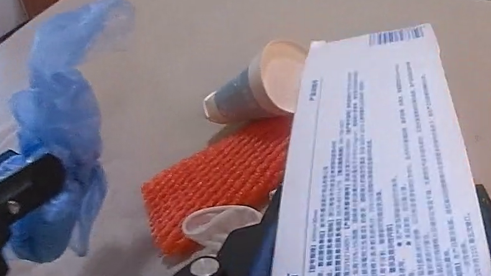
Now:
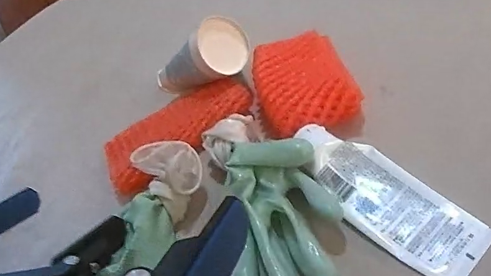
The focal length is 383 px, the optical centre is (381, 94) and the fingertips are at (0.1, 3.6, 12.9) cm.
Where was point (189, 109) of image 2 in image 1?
[247, 152]
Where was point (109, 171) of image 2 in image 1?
[148, 220]
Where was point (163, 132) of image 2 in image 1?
[217, 183]
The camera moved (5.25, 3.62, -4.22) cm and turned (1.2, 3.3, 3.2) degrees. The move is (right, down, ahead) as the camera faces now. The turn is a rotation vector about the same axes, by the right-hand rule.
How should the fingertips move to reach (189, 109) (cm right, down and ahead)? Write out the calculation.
Same point in image 1: (247, 152)
Lens distortion: noticeable, but triangulation still works here
Without the rotation = (247, 152) rotated by (-1.2, -3.3, -3.2) degrees = (225, 170)
Parallax in y = 170 − 109 = 61 px
Pixels from centre = 170 − 94 = 76 px
Depth = (focal length × move down − pixels from centre × move ahead) ÷ parallax = (383 × 3.62 − 76 × (-4.22)) ÷ 61 = (1386.46 − (-320.72)) ÷ 61 = 1707.18 ÷ 61 = 28.0 cm
Right of the camera ≈ -15.5 cm
Down from the camera ≈ 1.2 cm
From the fingertips = (right, down, depth) − fingertips = (-15.5, 1.2, 28.0) − (0.1, 3.6, 12.9) = (-15.6, -2.4, 15.1) cm
Between the fingers? no
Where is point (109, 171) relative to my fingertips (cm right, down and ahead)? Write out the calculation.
Same point in image 1: (148, 220)
Lens distortion: too large to triangulate
Depth by eye ≈ 23.4 cm
Right of the camera ≈ -20.9 cm
Down from the camera ≈ 5.9 cm
From the fingertips = (right, down, depth) − fingertips = (-20.9, 5.9, 23.4) − (0.1, 3.6, 12.9) = (-21.0, 2.3, 10.5) cm
Between the fingers? no
